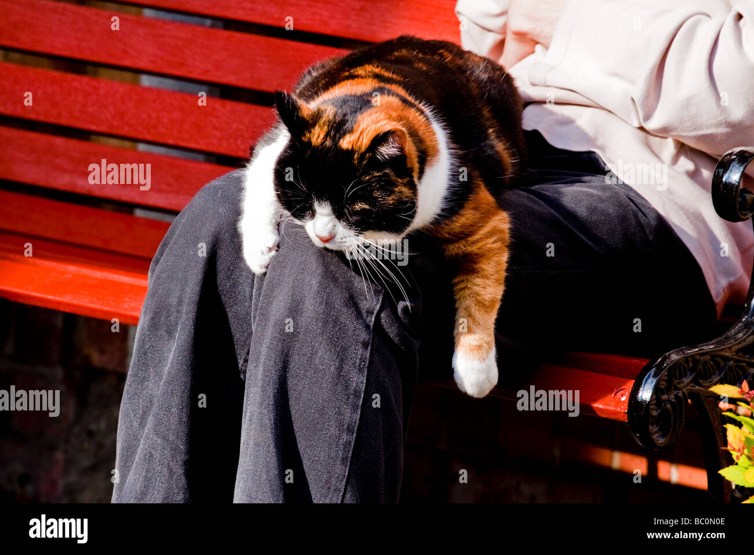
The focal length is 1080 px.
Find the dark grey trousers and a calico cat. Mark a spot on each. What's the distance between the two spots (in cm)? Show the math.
Dark grey trousers: pixel (366, 350), depth ≈ 80.0 cm
Calico cat: pixel (399, 172), depth ≈ 86.6 cm
Gap in the image plane ≈ 14.1 cm
Depth gap = 86.6 - 80.0 = 6.6 cm
Straight-line distance = √(gap in the image plane² + depth gap²) = √(14.1² + 6.6²) = 15.6 cm
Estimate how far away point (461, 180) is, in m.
0.949
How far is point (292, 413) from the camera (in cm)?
79.8
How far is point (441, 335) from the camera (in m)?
0.903
